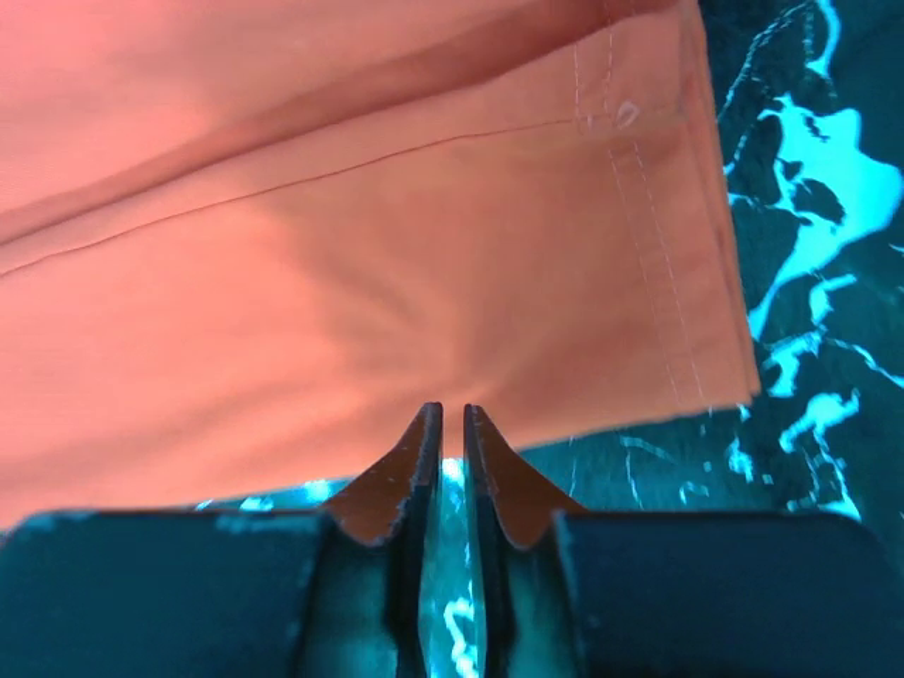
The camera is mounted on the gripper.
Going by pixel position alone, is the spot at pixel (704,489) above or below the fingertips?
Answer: Below
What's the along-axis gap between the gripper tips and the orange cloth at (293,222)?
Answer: Approx. 4.1 cm
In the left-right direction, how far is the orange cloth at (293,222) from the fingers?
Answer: 4.3 cm left
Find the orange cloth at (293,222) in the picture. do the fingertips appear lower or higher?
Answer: Lower
